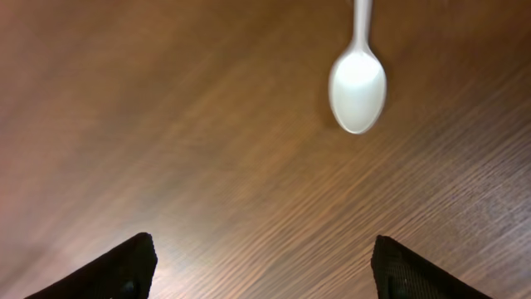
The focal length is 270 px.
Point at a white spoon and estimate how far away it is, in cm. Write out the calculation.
Position in the image: (358, 82)
Edges: (333, 66), (382, 66)
Span in pixels = 382 - 333 = 49 px
Physical span ~ 3.3 cm
Depth = focal length * physical span / span in pixels = 270 * 3.3 / 49 = 18.2 cm
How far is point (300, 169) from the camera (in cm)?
20.5
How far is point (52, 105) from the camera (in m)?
0.257
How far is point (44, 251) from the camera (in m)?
0.254
